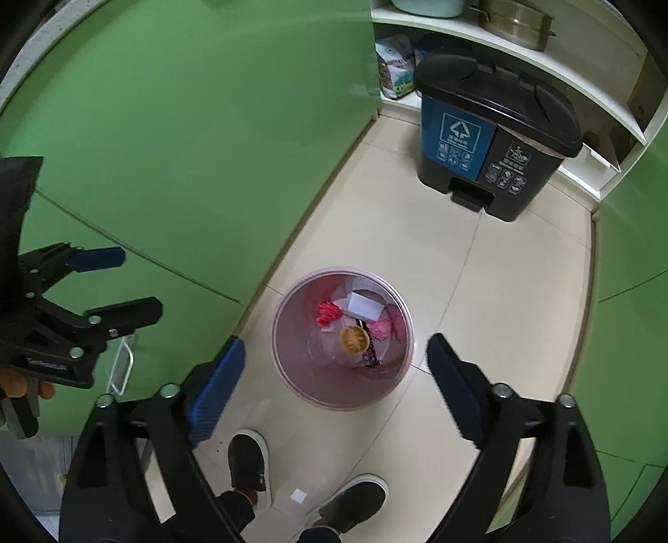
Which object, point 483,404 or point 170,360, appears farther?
point 170,360

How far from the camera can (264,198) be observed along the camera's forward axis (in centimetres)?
52.7

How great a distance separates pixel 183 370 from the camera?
496 millimetres

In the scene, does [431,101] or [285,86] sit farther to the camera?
[431,101]

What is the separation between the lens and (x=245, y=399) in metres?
0.62

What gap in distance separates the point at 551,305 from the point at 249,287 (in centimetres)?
84.5

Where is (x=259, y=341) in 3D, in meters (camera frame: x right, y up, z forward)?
(-0.203, -0.191, 0.664)

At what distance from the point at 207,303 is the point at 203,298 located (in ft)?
0.07

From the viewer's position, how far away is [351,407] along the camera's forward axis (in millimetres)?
323

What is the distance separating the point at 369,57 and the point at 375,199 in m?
0.46

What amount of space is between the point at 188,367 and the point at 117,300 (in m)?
0.29

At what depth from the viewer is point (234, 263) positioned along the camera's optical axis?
537mm

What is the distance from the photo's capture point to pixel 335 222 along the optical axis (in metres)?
0.74

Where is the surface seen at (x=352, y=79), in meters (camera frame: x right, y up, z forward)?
(0.053, 0.530, 0.570)

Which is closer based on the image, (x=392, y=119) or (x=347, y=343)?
(x=347, y=343)

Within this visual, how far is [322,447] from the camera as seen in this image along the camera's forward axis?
0.54 meters

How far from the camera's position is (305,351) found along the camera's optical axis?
46.3cm
